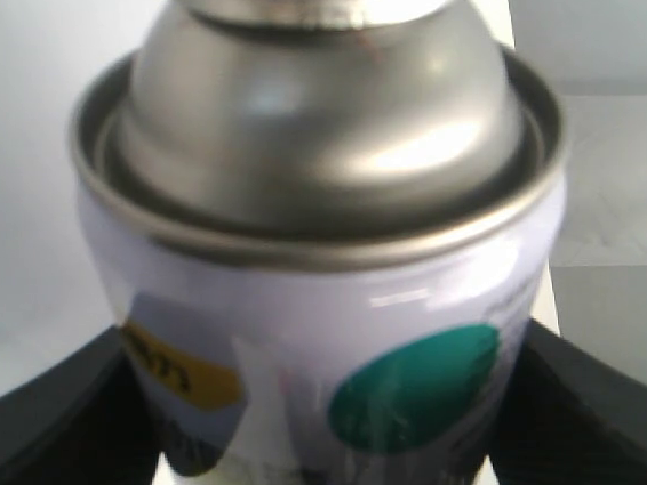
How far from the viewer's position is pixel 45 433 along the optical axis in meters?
0.072

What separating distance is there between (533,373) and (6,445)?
72 millimetres

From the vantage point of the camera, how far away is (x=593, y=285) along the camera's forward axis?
0.659 meters

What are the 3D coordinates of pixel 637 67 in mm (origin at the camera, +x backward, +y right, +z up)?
(-491, 273, 153)

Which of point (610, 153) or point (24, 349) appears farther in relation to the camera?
point (610, 153)

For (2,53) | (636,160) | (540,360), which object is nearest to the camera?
(540,360)

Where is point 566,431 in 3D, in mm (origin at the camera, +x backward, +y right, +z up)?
(-81, 34, -26)

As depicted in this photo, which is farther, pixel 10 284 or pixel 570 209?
pixel 570 209

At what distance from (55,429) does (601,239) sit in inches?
22.17

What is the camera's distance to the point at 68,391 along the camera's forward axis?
0.265 ft

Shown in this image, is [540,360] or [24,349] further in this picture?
[24,349]

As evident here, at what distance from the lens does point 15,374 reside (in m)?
0.150

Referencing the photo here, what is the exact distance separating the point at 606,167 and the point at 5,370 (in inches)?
19.97

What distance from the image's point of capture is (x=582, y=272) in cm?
64.9

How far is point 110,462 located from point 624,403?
0.246 ft

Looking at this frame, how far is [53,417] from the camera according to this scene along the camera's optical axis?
0.246ft

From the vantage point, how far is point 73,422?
76 mm

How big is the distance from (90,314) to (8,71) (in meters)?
0.070

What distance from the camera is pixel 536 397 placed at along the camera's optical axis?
88 mm

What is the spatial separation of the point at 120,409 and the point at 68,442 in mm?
15

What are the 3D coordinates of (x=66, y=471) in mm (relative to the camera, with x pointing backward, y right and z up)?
(-77, -34, -30)

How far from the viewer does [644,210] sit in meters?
0.510

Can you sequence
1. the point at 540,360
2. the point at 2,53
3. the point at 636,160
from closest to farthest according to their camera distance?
the point at 540,360 → the point at 2,53 → the point at 636,160
